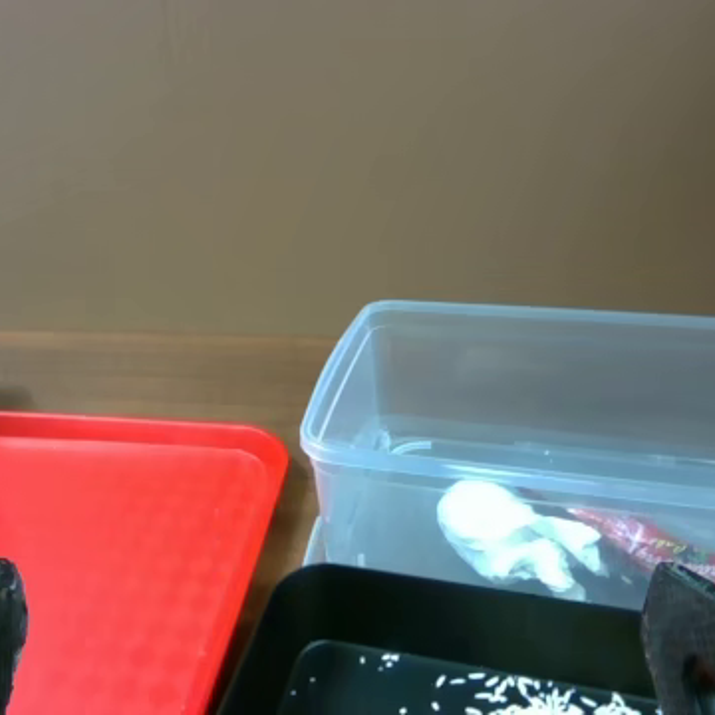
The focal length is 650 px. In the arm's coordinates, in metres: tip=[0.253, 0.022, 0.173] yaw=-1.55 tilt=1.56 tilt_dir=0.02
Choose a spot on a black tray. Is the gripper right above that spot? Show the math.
Black tray: at (549, 638)
Spot straight below the gripper: below the picture
Offset right in the picture: about 0.090 m
Offset up in the picture: about 0.132 m
Picture right, in the arm's axes = (cos(yaw), sin(yaw)) = (cos(-1.55), sin(-1.55)) = (0.021, -1.000)
Picture up, in the arm's axes = (-sin(yaw), cos(yaw)) = (1.000, 0.021)
Move = offset right * picture right + offset up * picture up = 0.090 * (0.021, -1.000) + 0.132 * (1.000, 0.021) = (0.134, -0.087) m
Goal = tip + move = (0.253, 0.022) + (0.134, -0.087) = (0.387, -0.065) m
Distance to move = sqrt(0.134^2 + (-0.087)^2) = 0.160 m
Lined up (within 0.02 m)? 0.160 >= 0.02, so no
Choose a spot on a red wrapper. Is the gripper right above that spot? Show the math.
Red wrapper: at (632, 535)
Spot straight below the gripper: below the picture
Offset right in the picture: about 0.122 m
Offset up in the picture: about 0.140 m
Picture right, in the arm's axes = (cos(yaw), sin(yaw)) = (cos(-1.55), sin(-1.55)) = (0.021, -1.000)
Picture up, in the arm's axes = (-sin(yaw), cos(yaw)) = (1.000, 0.021)
Move = offset right * picture right + offset up * picture up = 0.122 * (0.021, -1.000) + 0.140 * (1.000, 0.021) = (0.143, -0.119) m
Goal = tip + move = (0.253, 0.022) + (0.143, -0.119) = (0.396, -0.097) m
Distance to move = sqrt(0.143^2 + (-0.119)^2) = 0.186 m
Lined up (within 0.02 m)? 0.186 >= 0.02, so no
